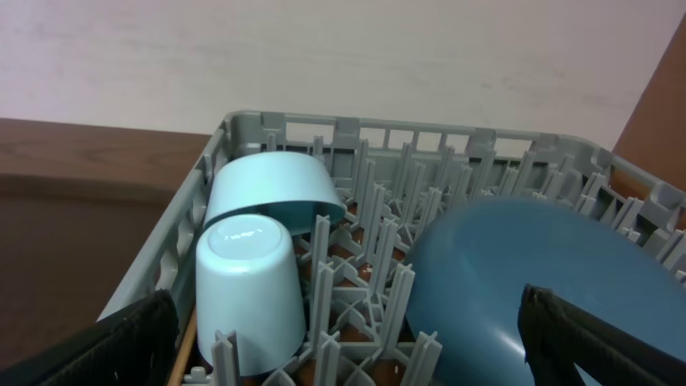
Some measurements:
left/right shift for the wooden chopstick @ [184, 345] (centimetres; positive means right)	-10.6
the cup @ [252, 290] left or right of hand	left
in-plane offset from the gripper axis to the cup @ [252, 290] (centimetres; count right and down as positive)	(-5.0, 6.1)
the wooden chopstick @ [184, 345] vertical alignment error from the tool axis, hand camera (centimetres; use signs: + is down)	12.2
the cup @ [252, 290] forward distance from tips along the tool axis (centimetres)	8.3
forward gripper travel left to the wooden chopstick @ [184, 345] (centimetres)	9.8
